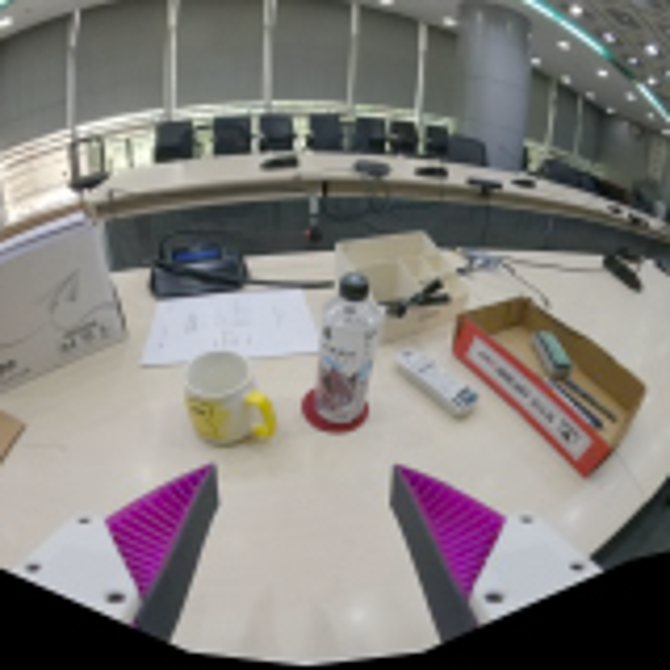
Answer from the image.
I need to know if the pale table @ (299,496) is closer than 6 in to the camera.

No.

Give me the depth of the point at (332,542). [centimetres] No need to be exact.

33 cm.

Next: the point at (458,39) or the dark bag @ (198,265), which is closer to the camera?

Pretty sure it's the dark bag @ (198,265).

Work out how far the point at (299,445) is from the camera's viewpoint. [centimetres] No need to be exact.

Estimated at 44 cm.

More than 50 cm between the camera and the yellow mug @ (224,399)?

No.

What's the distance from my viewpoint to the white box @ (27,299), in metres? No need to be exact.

About 0.40 m.

